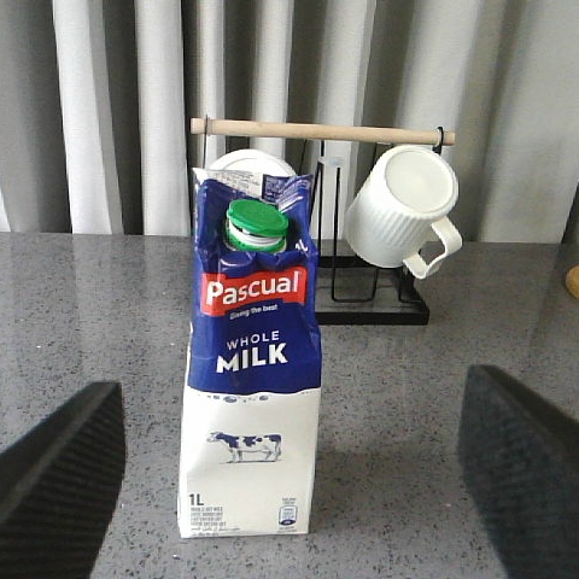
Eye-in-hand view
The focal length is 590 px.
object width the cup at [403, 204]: 0.100 metres
